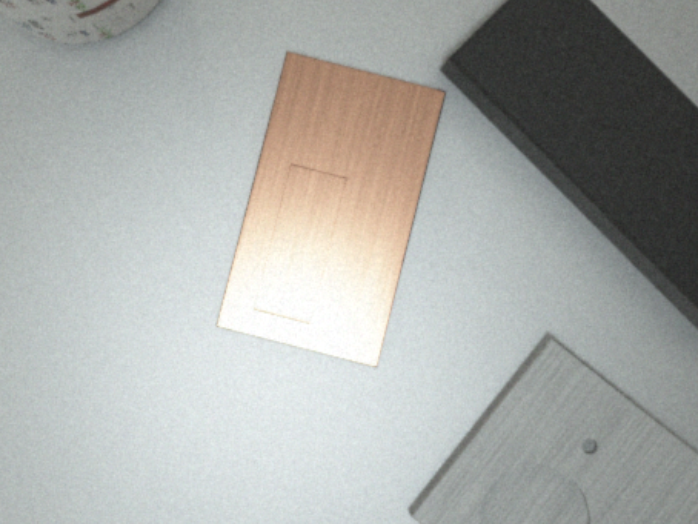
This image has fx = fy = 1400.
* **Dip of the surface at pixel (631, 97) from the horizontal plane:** 0 degrees
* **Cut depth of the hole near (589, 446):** 0.4 cm
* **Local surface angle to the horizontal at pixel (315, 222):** 0 degrees
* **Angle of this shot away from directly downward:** 2 degrees
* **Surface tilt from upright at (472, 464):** 90 degrees
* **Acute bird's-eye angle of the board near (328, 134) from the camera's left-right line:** 76 degrees
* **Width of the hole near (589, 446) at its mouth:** 0.5 cm
